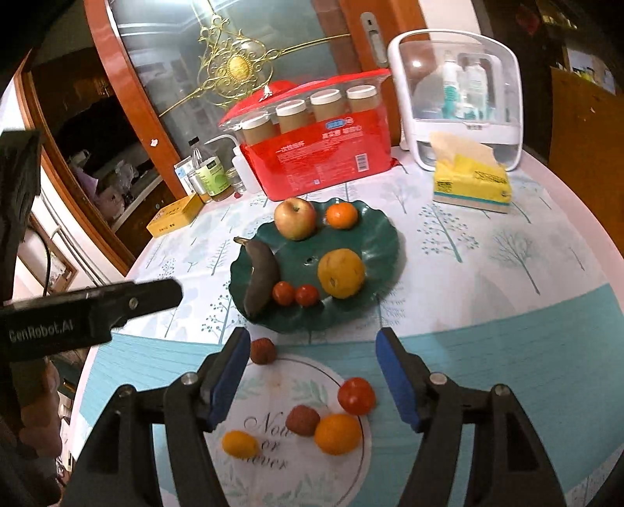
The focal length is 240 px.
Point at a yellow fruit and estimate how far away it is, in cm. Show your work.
Position in the image: (341, 273)
Edge pixels: (331, 251), (352, 295)
Span in the image = sqrt((352 - 331)**2 + (295 - 251)**2) = 49 px
Actual span ~ 5.3 cm
Distance from the camera = focal length * actual span / span in the image = 240 * 5.3 / 49 = 26.0 cm
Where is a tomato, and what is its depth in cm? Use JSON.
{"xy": [356, 395], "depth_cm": 18.1}
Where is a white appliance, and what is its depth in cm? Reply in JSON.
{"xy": [428, 108], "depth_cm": 35.6}
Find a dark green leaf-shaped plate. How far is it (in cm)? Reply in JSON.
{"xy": [373, 238], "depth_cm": 32.0}
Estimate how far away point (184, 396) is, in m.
0.06
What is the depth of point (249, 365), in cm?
25.9
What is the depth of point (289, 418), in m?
0.18
